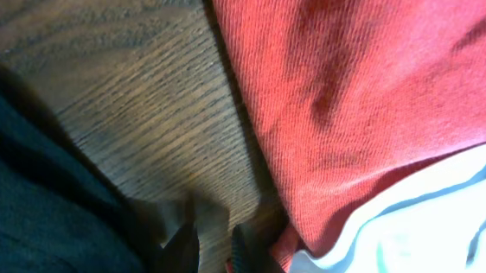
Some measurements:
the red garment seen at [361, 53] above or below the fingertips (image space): Above
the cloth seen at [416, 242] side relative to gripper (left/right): Right
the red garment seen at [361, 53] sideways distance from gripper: Right 3.3 cm
